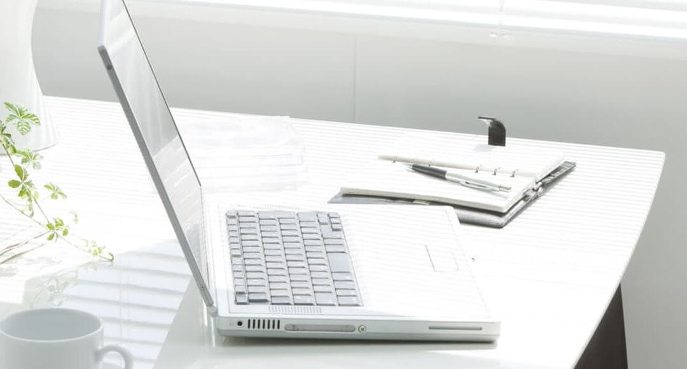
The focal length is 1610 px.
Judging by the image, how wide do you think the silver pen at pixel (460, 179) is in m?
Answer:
0.01
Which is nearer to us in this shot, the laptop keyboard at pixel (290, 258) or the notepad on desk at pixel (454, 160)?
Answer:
laptop keyboard
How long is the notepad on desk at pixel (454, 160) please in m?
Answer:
0.24
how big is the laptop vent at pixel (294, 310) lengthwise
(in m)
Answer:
0.04
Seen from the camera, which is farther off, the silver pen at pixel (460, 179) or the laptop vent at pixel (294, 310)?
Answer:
silver pen
